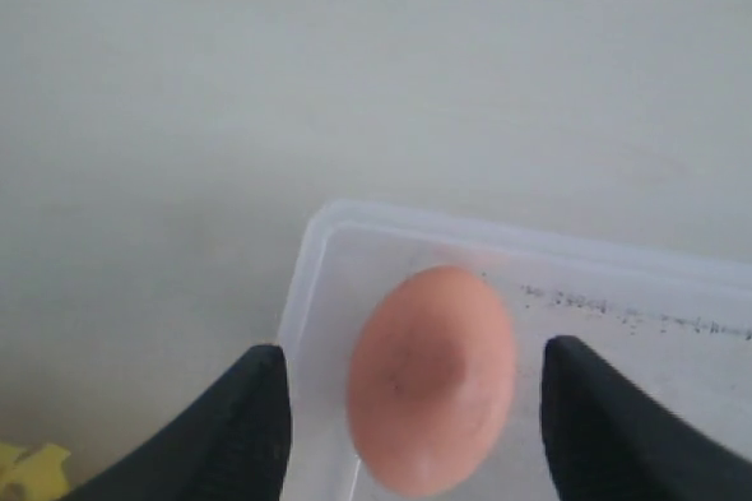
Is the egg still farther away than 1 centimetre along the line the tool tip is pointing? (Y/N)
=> Y.
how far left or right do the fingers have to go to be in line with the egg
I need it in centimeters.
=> Estimate: 0.5 centimetres to the right.
